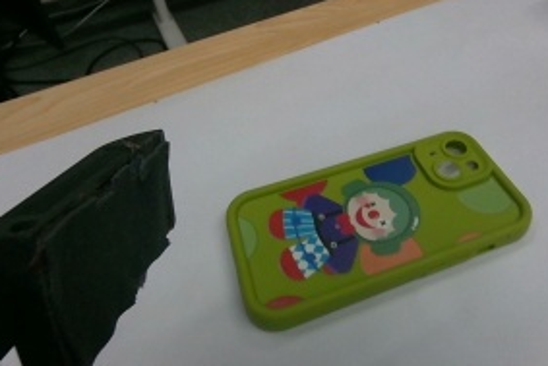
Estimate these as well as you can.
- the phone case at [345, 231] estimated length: 149 millimetres
